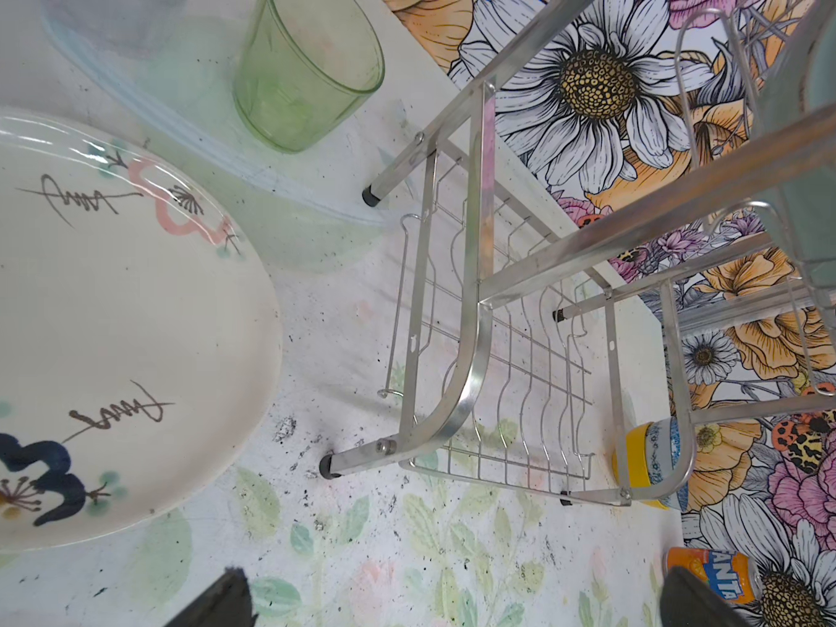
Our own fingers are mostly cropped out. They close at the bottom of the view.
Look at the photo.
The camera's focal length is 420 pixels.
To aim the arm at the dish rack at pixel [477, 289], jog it 1.2 centimetres to the right and 2.0 centimetres up.
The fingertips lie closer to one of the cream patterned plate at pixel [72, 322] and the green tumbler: the cream patterned plate.
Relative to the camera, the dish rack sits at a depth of 21.7 centimetres.
